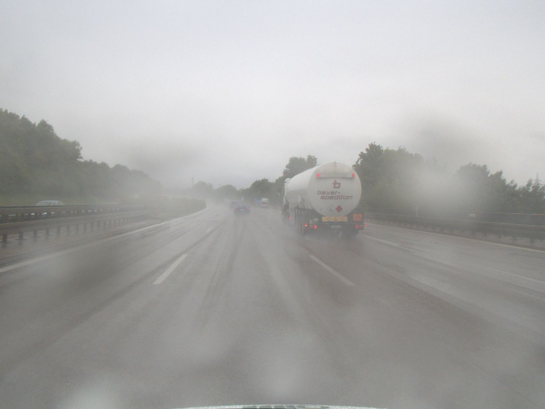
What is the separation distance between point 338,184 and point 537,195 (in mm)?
39956

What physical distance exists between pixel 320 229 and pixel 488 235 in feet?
27.3

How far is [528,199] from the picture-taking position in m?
55.2

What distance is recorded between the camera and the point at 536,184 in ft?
181

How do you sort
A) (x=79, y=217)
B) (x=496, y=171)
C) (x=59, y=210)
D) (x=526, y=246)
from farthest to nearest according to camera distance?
(x=496, y=171), (x=59, y=210), (x=79, y=217), (x=526, y=246)

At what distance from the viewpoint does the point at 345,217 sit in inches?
921

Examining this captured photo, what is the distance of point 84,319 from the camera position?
746 centimetres

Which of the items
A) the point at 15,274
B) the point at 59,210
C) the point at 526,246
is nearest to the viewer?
the point at 15,274

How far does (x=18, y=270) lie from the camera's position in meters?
12.7

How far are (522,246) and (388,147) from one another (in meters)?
6.31

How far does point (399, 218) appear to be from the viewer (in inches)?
909

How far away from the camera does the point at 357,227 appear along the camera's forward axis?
2332 cm

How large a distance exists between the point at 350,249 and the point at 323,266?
1325 millimetres

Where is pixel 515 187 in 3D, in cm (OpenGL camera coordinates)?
(2513, 167, -5767)

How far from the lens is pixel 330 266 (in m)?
23.3

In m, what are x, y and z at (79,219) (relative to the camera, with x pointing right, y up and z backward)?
(-8.89, -0.67, -25.15)

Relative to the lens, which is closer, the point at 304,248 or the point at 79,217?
the point at 304,248

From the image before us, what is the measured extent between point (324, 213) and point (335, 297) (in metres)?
3.38

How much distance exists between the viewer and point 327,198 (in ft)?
76.4

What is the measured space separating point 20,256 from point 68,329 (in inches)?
381

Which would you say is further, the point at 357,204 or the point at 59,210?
the point at 59,210

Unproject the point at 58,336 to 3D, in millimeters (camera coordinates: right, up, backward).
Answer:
(-2553, -1502, -6500)

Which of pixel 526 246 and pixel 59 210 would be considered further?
pixel 59 210
